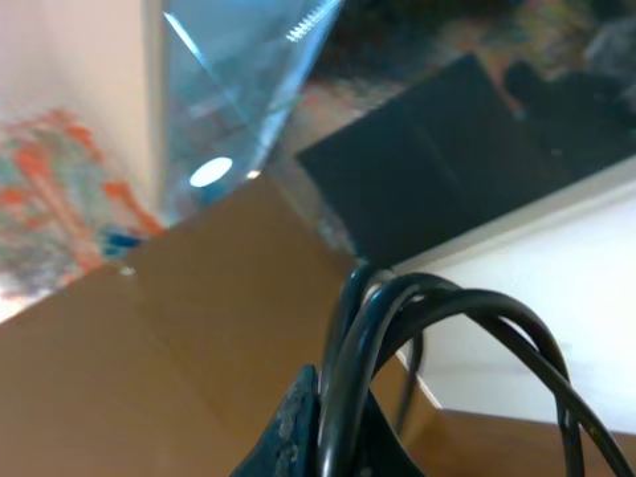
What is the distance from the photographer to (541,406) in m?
0.788

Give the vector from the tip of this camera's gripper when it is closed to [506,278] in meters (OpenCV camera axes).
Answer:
(0.300, 0.031, 0.584)

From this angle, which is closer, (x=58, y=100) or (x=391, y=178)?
(x=391, y=178)

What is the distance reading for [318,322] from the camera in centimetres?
105.5

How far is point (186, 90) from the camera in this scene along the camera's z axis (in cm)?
151.0

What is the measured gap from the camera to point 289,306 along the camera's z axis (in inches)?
40.95

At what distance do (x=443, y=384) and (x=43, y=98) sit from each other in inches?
100.96

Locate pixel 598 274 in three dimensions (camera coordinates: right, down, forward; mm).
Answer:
(368, 48, 547)

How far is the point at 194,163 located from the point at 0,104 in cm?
119.7

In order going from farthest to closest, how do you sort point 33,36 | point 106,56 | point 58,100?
point 58,100, point 33,36, point 106,56

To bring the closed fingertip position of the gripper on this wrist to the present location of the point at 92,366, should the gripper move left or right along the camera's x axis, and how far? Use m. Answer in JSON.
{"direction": "left", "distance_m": 0.453}

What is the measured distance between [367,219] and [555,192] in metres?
0.595

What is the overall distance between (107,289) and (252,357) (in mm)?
341

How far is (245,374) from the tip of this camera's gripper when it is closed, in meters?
0.922

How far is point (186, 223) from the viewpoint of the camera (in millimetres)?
1027

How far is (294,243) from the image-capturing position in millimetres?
1096

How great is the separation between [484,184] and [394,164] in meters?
0.272

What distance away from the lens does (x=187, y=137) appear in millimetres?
1819

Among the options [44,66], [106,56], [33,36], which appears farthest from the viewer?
[44,66]

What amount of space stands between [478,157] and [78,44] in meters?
1.713

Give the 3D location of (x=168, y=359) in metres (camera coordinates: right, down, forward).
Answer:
(-0.313, 0.256, 0.919)

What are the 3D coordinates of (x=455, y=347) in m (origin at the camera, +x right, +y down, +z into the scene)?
(0.294, 0.234, 0.908)

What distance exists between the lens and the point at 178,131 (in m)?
1.753

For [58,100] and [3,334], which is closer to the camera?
[3,334]

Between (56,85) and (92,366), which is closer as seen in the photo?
(92,366)

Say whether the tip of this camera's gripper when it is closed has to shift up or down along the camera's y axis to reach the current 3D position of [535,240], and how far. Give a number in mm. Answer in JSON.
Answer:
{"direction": "up", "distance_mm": 31}

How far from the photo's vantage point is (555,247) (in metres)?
0.575
